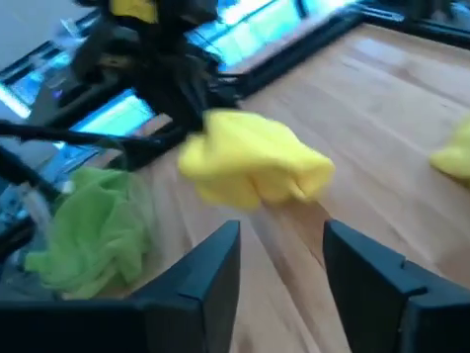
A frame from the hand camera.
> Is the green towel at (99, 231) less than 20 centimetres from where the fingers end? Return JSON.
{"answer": false}
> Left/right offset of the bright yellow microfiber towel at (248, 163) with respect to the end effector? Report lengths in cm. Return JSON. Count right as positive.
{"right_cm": -1.8}
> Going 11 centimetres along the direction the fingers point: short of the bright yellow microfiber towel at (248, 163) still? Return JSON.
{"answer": true}
